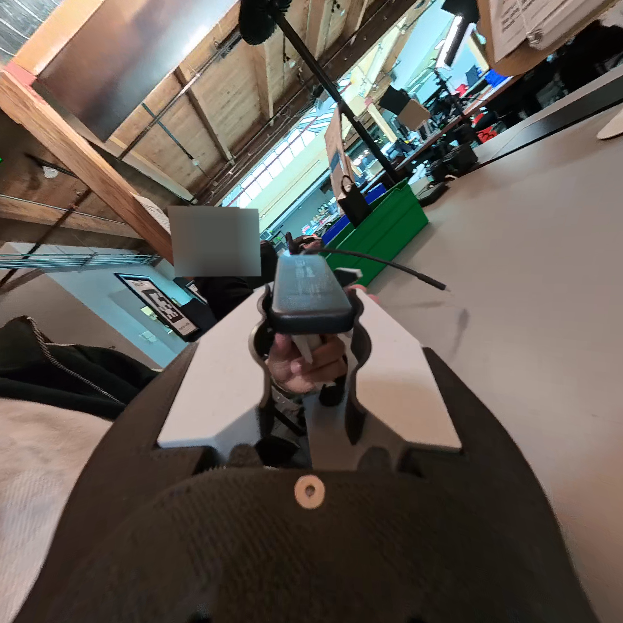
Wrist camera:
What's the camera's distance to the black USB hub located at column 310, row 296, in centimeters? I'd say 13.5 centimeters.
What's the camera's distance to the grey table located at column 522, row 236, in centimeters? I'd say 28.2 centimeters.
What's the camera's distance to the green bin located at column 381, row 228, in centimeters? I'd say 52.7 centimeters.
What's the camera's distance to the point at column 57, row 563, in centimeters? I'd say 4.4 centimeters.
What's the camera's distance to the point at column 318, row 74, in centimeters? I'd say 149.5 centimeters.
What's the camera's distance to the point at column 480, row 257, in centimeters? I'd say 31.3 centimeters.
